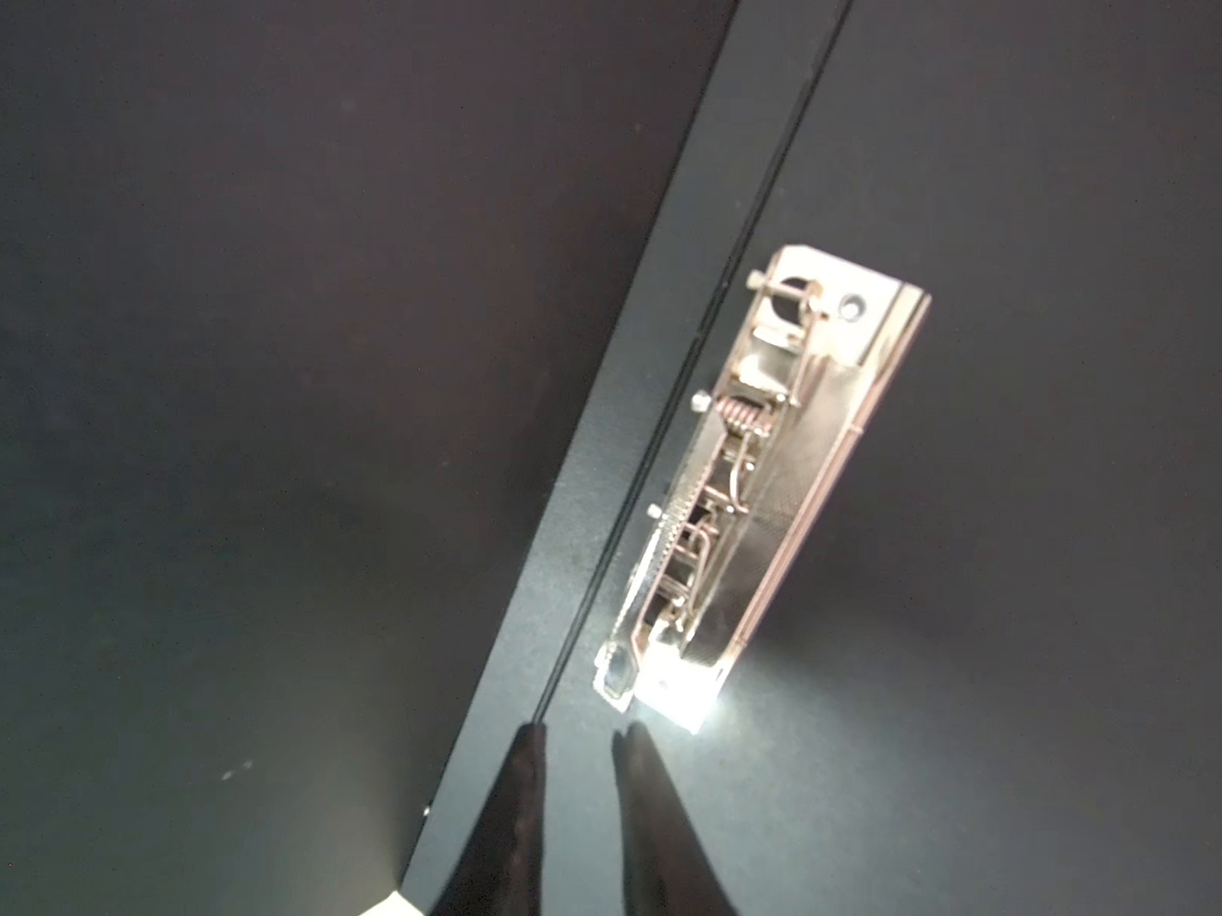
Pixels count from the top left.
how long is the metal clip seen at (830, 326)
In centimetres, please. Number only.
10
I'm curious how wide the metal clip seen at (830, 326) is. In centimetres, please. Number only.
3
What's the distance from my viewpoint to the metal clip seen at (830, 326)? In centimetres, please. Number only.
10
